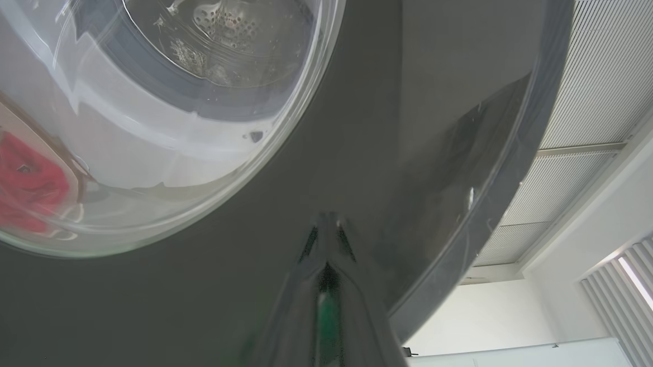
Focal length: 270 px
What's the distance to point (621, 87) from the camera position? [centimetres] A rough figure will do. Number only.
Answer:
155
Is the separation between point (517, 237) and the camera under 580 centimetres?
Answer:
Yes.
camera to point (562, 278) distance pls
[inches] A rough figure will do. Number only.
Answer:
94
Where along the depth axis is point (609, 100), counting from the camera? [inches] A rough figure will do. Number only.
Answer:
63
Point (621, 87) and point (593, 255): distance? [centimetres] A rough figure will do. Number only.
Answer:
137
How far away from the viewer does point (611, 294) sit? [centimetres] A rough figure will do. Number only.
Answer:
195
